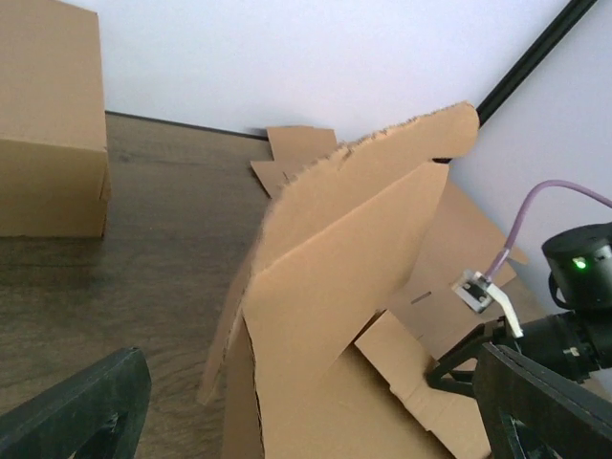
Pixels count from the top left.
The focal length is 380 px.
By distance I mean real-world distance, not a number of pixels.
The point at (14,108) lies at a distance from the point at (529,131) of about 91.7 cm.
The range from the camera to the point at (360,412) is 40.2 cm.
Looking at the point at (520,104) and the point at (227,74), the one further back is the point at (520,104).
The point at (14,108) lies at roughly 29.7 cm from the camera.
